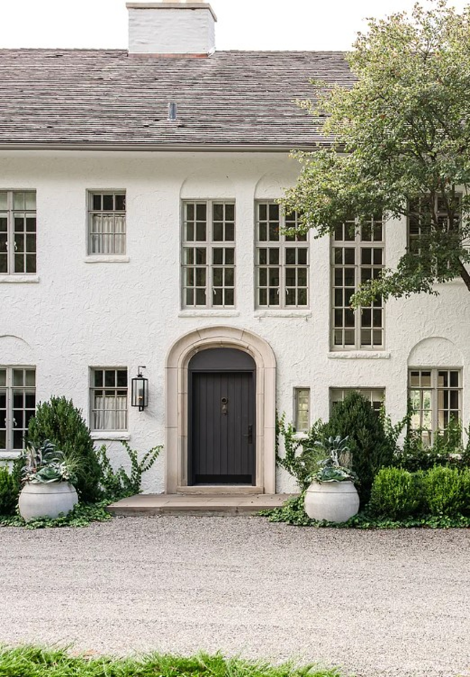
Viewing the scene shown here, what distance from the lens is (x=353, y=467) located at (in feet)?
52.6

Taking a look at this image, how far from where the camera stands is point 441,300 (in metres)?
18.3

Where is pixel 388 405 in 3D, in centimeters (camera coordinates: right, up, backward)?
(285, -123, -1831)

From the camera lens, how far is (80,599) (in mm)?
9898

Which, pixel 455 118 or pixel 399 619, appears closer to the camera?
pixel 399 619

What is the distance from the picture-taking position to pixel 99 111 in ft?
63.2

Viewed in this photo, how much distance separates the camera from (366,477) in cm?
1603

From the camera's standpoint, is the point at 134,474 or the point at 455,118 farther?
the point at 134,474

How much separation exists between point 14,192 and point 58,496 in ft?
20.6

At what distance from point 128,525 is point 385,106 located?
296 inches

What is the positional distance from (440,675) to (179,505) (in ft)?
31.7

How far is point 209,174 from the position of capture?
61.2 feet

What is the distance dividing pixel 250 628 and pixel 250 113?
12.7 m

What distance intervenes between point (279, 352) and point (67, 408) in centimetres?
404

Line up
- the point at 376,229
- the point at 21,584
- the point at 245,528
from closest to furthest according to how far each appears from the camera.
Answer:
the point at 21,584 < the point at 245,528 < the point at 376,229

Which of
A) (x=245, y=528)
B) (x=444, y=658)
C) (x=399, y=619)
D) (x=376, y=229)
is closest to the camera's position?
(x=444, y=658)

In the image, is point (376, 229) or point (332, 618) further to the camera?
point (376, 229)

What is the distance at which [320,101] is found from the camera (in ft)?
52.4

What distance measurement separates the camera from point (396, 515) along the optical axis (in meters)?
15.4

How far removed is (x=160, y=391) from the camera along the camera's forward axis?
60.5ft

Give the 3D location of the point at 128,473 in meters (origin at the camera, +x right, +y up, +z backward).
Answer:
(-1.98, -2.51, -18.41)

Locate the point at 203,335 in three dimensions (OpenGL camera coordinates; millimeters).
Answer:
(-583, 63, -18516)

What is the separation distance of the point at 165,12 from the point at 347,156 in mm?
7291
